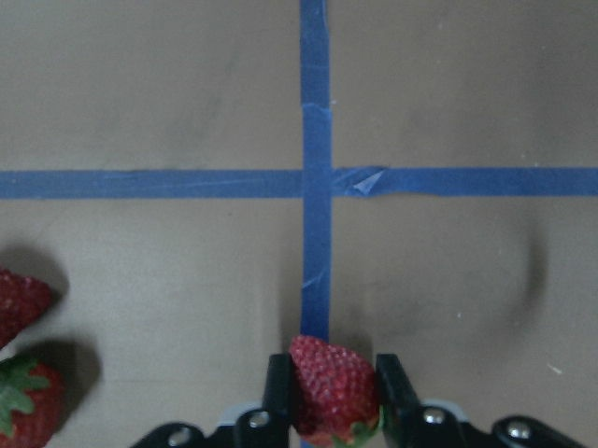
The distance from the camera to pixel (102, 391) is 0.16 metres.
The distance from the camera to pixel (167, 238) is 0.15 metres.
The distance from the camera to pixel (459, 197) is 0.15 metres.
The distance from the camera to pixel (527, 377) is 0.16 metres.
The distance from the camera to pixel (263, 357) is 0.16 metres.
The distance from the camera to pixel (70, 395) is 0.16 metres.
